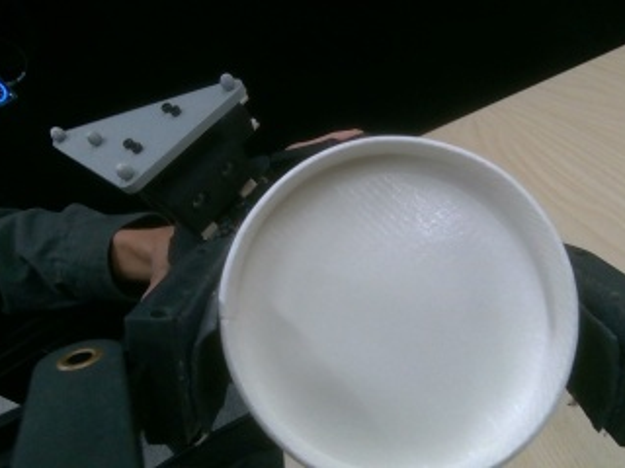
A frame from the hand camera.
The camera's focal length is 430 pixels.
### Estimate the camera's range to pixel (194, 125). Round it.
6 inches

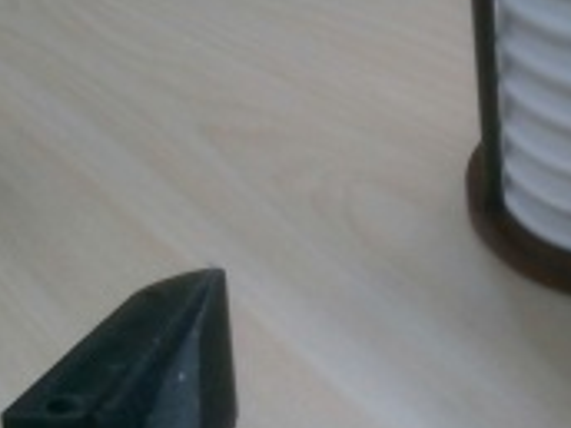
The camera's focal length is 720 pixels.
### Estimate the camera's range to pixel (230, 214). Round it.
12 inches

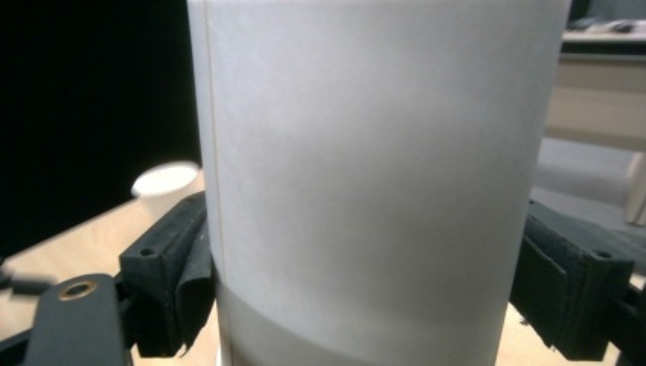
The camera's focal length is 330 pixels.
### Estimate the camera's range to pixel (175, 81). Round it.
40 inches

